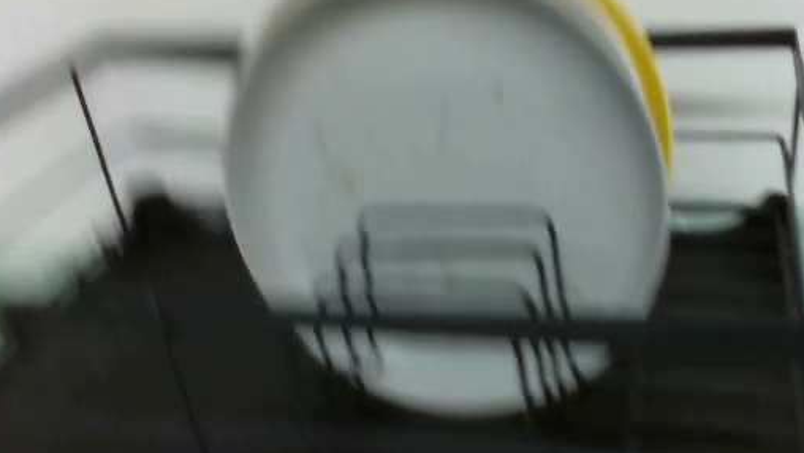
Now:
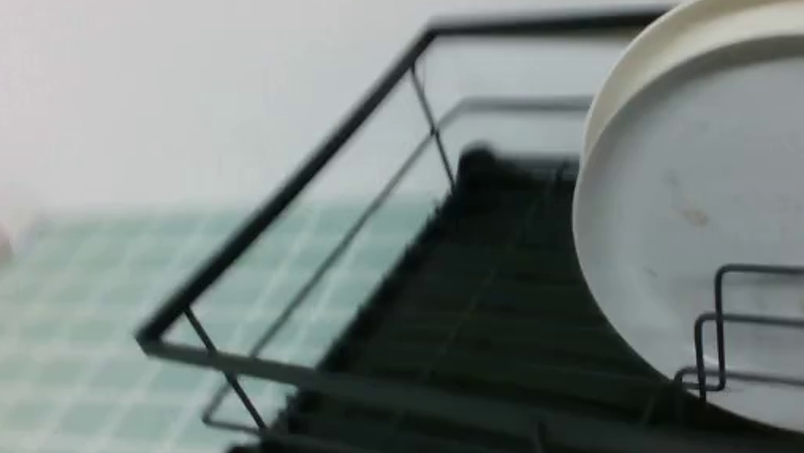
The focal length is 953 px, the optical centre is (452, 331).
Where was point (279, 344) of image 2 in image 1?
out of view
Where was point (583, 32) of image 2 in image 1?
hidden
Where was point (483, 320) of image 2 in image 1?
[145, 338]
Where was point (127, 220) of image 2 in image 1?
out of view
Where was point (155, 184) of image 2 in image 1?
out of view
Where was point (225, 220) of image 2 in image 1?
out of view
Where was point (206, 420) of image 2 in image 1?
out of view
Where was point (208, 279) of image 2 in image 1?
out of view
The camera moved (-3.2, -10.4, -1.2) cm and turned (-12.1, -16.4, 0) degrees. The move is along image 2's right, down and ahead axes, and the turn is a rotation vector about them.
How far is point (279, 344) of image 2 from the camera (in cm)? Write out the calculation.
Match in image 1: out of view, so can't triangulate
Depth by eye ≈ 61.4 cm
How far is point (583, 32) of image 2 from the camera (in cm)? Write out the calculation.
Match in image 1: hidden, so can't triangulate
Depth by eye ≈ 57.6 cm
